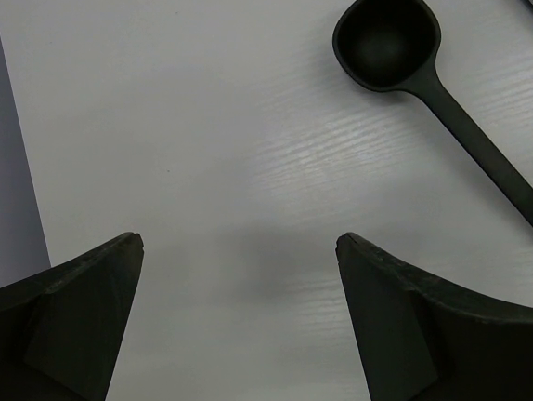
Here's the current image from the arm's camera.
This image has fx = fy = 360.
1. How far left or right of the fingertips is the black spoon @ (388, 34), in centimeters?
Right 7.7 centimeters.
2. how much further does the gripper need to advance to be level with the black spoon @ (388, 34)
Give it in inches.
3.9 inches.
